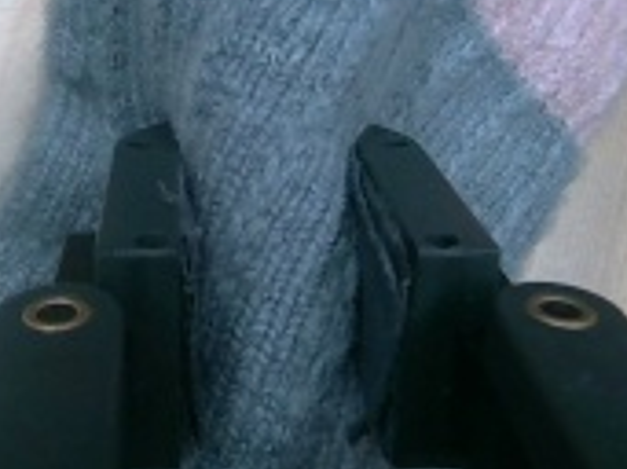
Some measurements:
Prompt: depth of the surface at column 599, row 71
Use a full sentence.
Response: The surface at column 599, row 71 sits 143 millimeters from the camera.

Prompt: What's the depth of the surface at column 401, row 390 in this frame? Use a full sentence.
Response: From the lens, the surface at column 401, row 390 is about 87 millimeters away.

Prompt: How far off is the surface at column 507, row 71 from whoever took this picture? Use a full sentence.
Response: The surface at column 507, row 71 appears at a camera distance of 138 millimeters.

Prompt: Tell me which of the surface at column 181, row 71 and the surface at column 9, row 408 sits nearer to the lens. Use a full sentence.
Response: Out of the surface at column 181, row 71 and the surface at column 9, row 408, closest to the camera is the surface at column 9, row 408.

Prompt: distance camera the surface at column 221, row 93
Use a full sentence.
Response: The camera sees the surface at column 221, row 93 at a depth of 100 millimeters.

